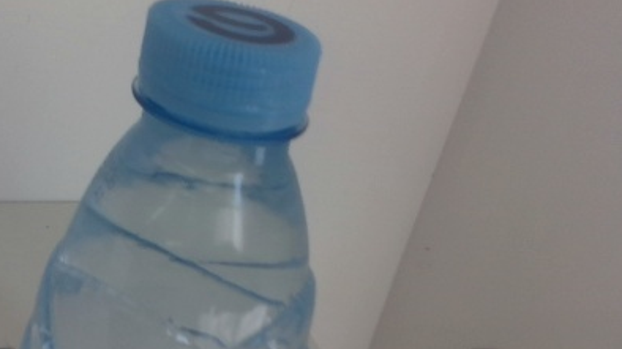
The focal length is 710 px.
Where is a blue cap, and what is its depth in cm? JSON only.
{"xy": [229, 57], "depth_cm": 34.8}
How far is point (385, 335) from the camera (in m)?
0.480
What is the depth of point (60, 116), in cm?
34.7
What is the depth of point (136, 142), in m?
0.370
